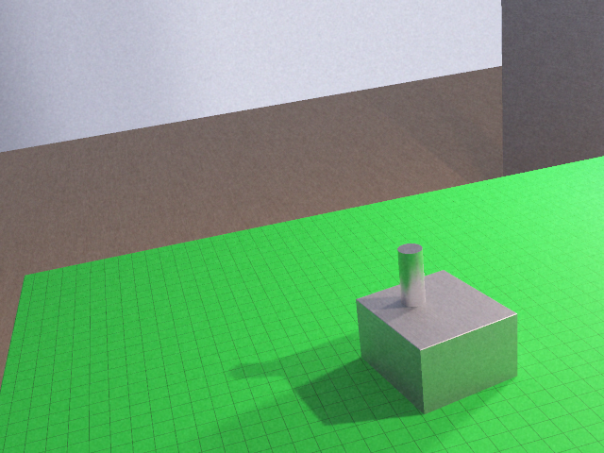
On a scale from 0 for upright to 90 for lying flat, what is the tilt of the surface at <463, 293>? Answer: 90 deg
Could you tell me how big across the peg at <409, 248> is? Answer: 24 millimetres
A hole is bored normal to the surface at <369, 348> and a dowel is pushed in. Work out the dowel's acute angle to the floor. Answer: 0 deg
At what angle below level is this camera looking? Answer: 22 deg
